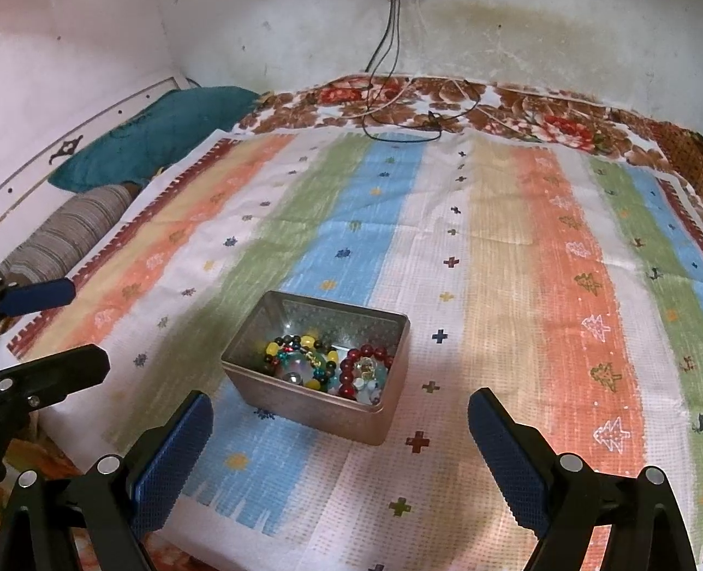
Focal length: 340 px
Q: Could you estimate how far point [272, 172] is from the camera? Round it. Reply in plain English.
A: I'd estimate 26 inches.
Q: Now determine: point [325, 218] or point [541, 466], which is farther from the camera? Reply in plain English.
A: It's point [325, 218].
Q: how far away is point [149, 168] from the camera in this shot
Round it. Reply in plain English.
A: Maybe 28 inches.
